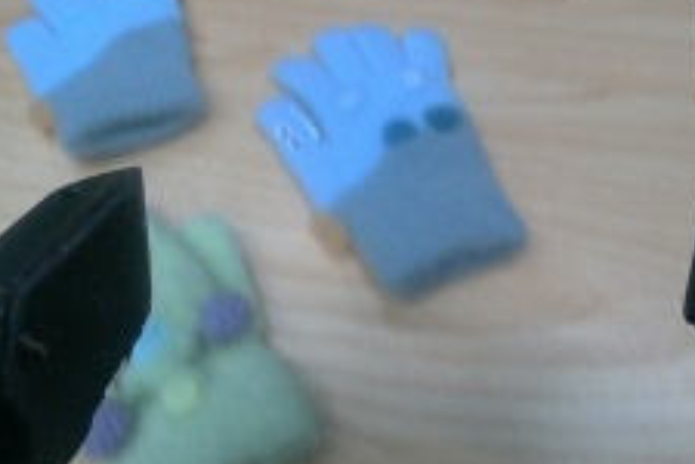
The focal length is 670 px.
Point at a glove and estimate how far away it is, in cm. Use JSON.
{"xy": [372, 137], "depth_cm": 26.0}
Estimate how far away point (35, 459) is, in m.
0.067
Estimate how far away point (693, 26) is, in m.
0.307
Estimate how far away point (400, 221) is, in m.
0.227
